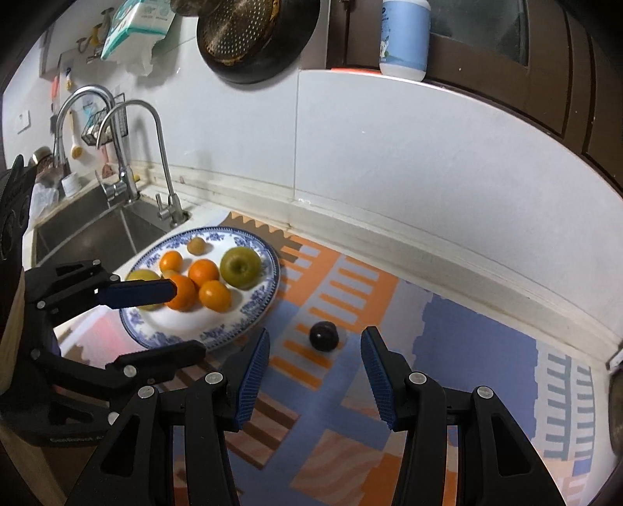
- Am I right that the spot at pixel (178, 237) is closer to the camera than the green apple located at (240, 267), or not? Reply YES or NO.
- NO
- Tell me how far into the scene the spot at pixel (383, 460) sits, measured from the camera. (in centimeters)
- 14.5 centimeters
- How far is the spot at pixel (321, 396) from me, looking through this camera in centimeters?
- 19.2 centimeters
